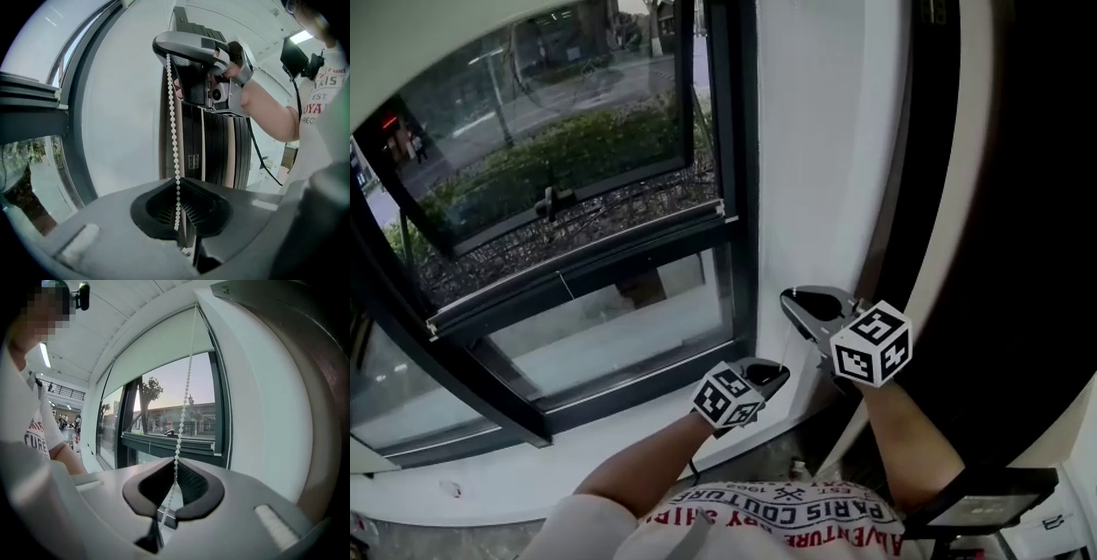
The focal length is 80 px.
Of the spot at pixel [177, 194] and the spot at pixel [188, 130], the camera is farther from the spot at pixel [188, 130].
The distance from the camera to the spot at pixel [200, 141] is 25.5 cm.
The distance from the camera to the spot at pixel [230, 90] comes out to 10.0 cm.
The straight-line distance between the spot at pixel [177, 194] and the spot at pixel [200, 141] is 18.9 cm.
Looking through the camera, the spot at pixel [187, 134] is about 24.7 cm away.
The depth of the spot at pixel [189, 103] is 14.3 cm.
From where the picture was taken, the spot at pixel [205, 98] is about 14.0 cm away.
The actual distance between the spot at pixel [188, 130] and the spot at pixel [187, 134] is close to 1.4 cm.
